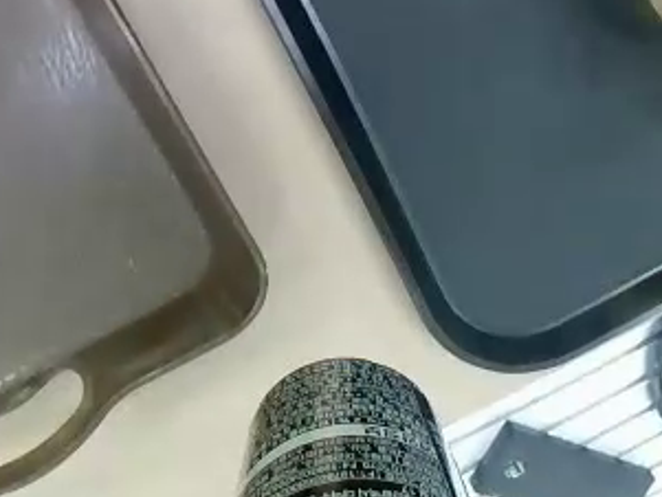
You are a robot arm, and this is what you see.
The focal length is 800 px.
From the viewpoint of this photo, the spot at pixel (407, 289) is 35.2 centimeters away.
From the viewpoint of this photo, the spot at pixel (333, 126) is 31.9 centimeters away.
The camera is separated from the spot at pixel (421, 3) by 31.5 centimeters.
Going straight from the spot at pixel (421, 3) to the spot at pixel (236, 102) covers 8.5 centimeters.
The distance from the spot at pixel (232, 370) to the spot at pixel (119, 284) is 6.7 centimeters.
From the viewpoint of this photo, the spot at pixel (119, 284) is 33.8 centimeters away.
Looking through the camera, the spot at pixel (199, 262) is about 34.0 centimeters away.
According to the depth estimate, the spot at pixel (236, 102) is 32.1 centimeters from the camera.
